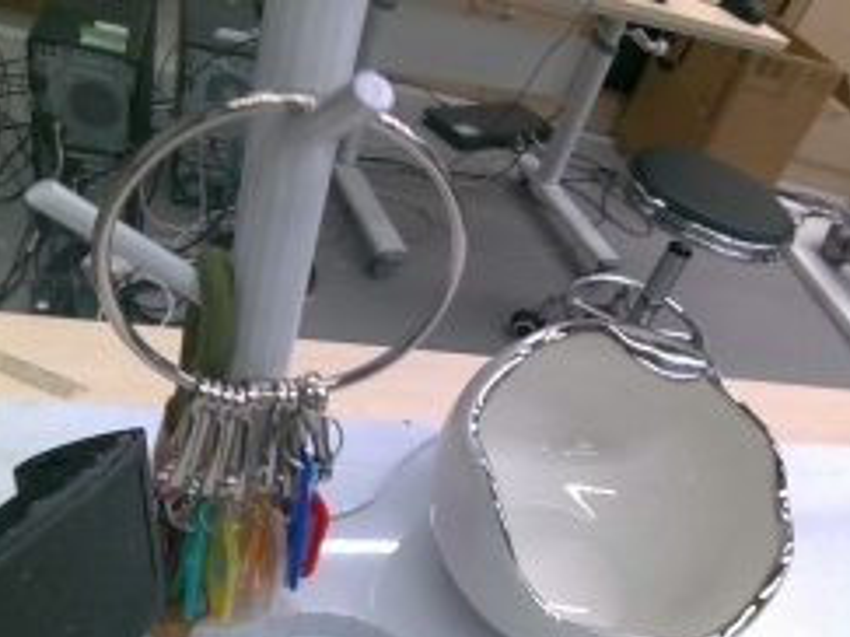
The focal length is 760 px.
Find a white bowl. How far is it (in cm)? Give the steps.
Pixel: (610, 512)
Endpoints: (478, 612), (729, 399)
Apparent span = sqrt((729 - 478)^2 + (612 - 399)^2) = 329 px
Real span ≈ 13.0 cm
Distance = focal length * real span / apparent span = 760 * 13.0 / 329 = 30.0 cm
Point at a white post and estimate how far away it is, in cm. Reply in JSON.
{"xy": [292, 47], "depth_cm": 15.2}
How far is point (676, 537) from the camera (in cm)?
31.7
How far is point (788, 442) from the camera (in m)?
0.509
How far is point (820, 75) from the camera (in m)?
2.012
